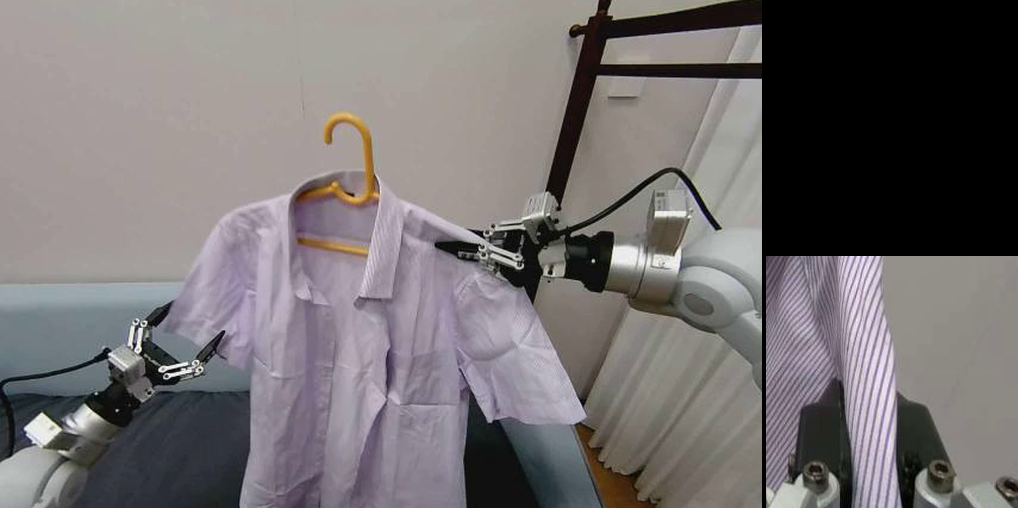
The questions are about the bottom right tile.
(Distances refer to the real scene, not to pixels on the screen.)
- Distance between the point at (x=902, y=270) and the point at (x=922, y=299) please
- 9.6 cm
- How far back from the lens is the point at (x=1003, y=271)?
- 72.9 cm
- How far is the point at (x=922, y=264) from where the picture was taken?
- 85.6 cm
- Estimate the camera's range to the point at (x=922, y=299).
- 84.7 cm
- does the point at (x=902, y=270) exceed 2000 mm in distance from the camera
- no
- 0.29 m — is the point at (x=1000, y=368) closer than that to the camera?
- no
